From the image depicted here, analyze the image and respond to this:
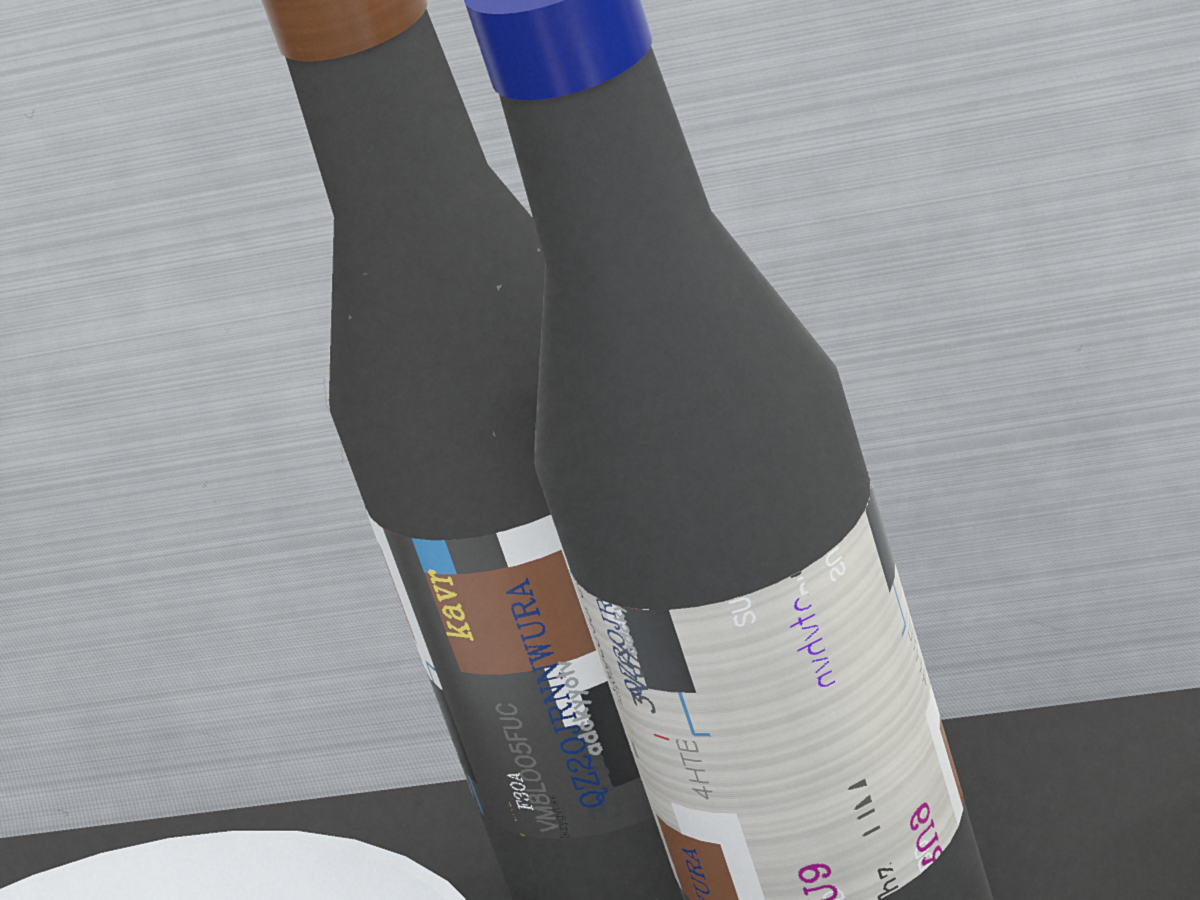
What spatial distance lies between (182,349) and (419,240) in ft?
1.626

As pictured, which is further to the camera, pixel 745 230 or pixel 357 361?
pixel 745 230

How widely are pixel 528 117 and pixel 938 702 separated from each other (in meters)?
0.591

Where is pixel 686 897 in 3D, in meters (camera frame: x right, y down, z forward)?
(0.017, 0.089, 0.726)

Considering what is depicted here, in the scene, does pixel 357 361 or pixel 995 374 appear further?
pixel 995 374

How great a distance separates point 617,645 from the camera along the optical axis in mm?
687

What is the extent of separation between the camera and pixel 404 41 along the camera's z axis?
687 millimetres

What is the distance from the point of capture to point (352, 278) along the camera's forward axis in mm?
708

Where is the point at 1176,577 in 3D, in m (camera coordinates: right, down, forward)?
(0.184, 0.041, 1.159)

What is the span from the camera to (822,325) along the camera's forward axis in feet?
3.722

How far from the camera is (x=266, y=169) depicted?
1142 mm

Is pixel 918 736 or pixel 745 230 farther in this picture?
pixel 745 230

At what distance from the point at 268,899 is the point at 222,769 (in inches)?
20.40

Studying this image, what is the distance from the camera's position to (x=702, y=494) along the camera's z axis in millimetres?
659

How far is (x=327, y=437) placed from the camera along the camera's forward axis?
1.192m

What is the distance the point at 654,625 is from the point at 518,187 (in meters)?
0.468

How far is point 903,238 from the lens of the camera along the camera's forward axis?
1113mm

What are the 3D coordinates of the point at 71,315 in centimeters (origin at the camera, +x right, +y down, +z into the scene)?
(-17.2, -4.4, 118.6)

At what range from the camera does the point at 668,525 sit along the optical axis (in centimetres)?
66.2

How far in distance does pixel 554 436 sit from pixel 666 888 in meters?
0.131

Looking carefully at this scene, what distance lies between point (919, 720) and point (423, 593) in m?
0.104
